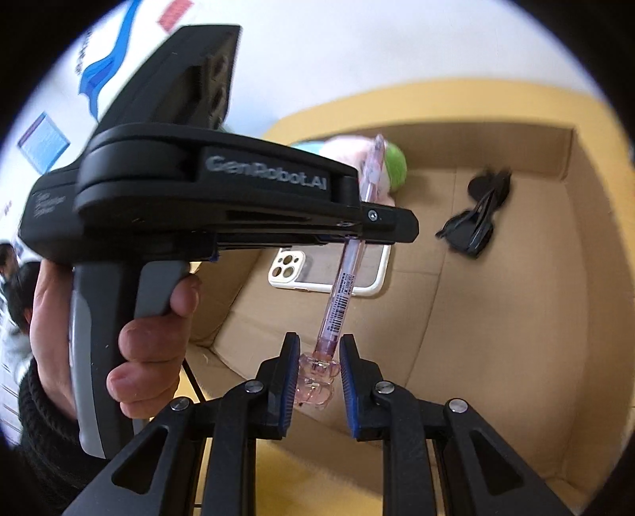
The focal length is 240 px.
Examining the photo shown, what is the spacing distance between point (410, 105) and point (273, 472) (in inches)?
28.06

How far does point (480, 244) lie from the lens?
194mm

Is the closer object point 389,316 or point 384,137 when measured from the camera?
point 389,316

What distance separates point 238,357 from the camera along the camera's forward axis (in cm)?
28.1

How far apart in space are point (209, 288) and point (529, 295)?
1.212ft

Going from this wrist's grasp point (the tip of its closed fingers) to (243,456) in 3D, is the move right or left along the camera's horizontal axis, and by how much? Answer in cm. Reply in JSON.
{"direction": "left", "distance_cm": 2.0}

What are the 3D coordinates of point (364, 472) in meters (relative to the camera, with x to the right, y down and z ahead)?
(0.028, 0.124, 0.115)

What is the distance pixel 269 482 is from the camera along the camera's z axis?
0.179m

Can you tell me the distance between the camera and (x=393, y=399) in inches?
2.77

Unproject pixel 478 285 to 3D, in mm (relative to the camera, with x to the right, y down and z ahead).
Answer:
(146, 10, 190)

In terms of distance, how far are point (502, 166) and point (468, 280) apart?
0.573ft

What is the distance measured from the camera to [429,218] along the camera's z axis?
254 mm

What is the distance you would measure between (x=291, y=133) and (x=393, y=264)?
626 mm

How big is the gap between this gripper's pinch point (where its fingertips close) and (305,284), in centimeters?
14.7

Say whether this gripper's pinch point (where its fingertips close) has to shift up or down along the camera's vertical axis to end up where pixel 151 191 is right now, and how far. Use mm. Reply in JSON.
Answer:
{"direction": "up", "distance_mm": 54}

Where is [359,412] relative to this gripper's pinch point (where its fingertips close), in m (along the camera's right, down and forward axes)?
(0.012, 0.008, -0.059)

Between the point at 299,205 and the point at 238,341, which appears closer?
the point at 299,205

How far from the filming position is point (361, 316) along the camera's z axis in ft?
0.769

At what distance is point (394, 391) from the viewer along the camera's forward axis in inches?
2.95

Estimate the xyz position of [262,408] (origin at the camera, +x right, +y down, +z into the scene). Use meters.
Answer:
(-0.019, 0.045, 0.072)

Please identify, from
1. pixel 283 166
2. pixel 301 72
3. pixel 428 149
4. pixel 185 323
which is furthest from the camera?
pixel 301 72

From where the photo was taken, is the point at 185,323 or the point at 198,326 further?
the point at 198,326

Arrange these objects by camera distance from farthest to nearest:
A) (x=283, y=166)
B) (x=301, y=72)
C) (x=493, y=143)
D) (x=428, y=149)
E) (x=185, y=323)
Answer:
1. (x=301, y=72)
2. (x=428, y=149)
3. (x=493, y=143)
4. (x=185, y=323)
5. (x=283, y=166)

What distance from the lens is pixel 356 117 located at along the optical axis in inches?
20.80

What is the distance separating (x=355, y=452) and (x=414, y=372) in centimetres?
8.2

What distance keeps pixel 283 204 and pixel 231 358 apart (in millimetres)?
275

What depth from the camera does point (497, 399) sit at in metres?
0.134
